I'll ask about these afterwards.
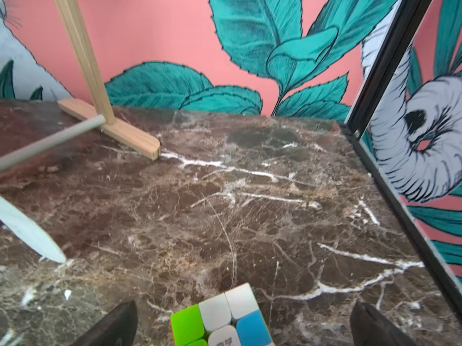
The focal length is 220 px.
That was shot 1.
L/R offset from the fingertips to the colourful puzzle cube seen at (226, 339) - 1.0 cm left
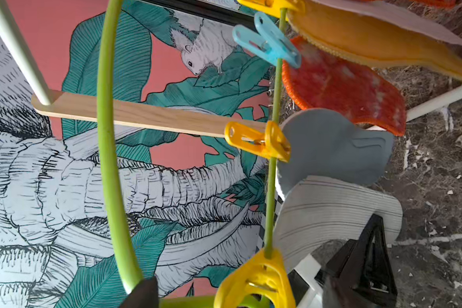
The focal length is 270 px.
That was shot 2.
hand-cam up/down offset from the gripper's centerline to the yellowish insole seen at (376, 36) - 5.8 cm up
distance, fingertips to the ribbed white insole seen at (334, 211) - 19.3 cm
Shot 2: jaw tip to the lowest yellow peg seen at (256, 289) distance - 5.4 cm
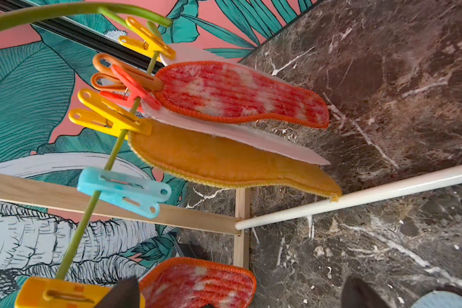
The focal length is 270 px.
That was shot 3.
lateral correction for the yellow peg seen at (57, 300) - left
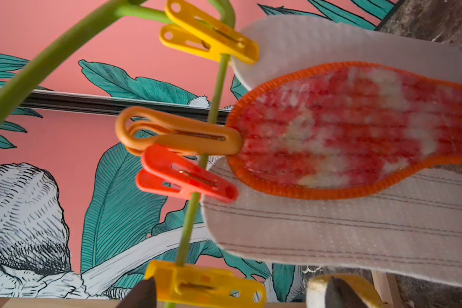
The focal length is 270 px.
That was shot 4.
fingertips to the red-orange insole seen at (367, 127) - 11.5 cm
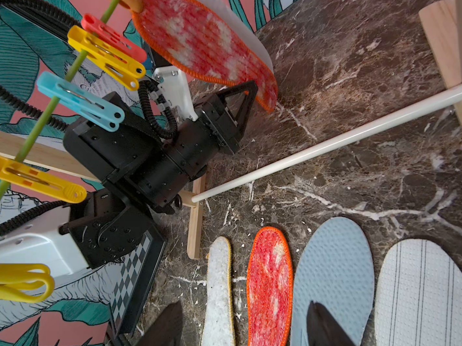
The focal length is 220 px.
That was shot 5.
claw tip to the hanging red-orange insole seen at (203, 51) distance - 25.9 cm
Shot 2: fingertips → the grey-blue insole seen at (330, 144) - 17.5 cm
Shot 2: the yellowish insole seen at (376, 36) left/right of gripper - right
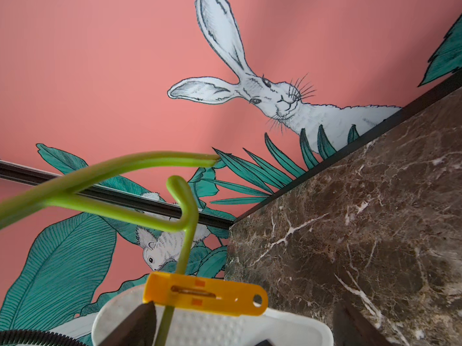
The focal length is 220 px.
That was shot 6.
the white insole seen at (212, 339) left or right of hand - left
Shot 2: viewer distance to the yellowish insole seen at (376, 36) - 23.1 cm
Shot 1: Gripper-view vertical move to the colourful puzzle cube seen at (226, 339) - down
